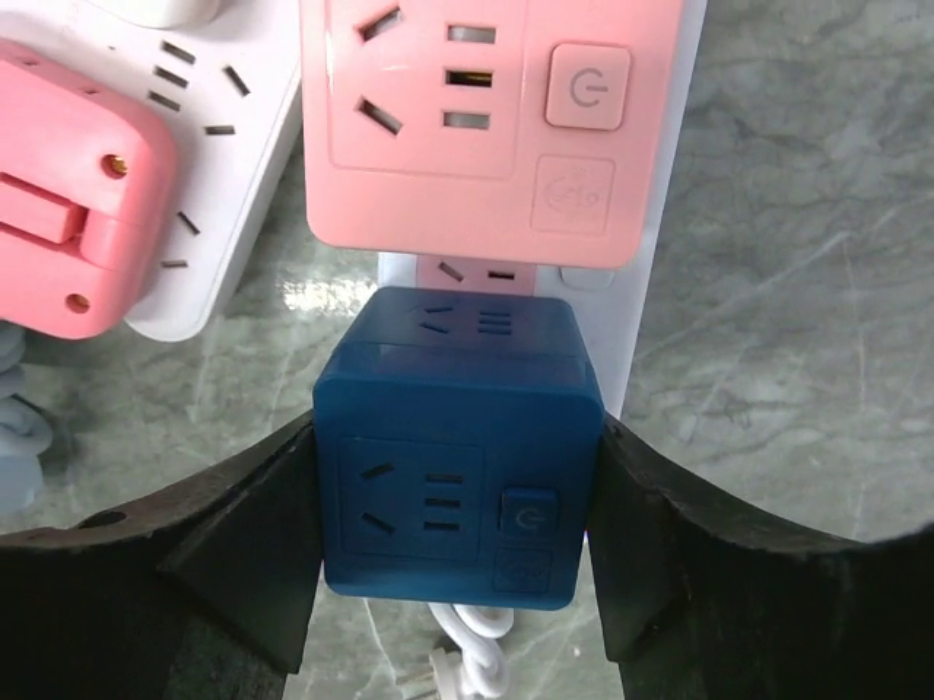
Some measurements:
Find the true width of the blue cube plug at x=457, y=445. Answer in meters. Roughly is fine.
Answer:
Approximately 0.06 m.
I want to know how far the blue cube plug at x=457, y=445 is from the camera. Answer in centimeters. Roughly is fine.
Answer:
Looks like 11 cm.
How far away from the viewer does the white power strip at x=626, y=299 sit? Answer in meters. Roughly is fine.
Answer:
About 0.15 m.
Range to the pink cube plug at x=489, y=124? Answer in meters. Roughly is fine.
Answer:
Looks like 0.09 m.
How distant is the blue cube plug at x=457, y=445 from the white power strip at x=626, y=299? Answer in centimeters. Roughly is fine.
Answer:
7 cm
